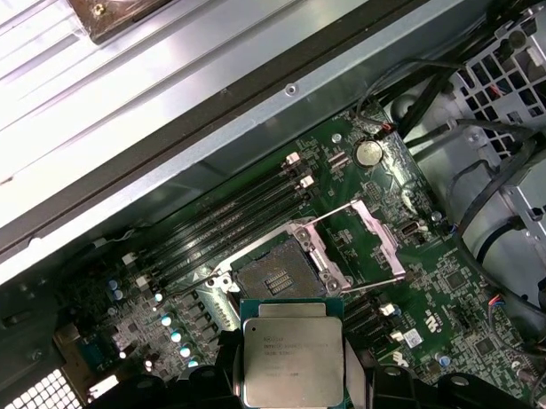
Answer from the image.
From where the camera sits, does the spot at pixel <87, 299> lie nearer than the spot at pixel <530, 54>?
nope
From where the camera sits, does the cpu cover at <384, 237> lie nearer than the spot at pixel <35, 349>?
nope
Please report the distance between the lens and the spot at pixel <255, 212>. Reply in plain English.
Estimated at 280 millimetres.
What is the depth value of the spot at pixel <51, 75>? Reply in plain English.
Close to 299 millimetres.
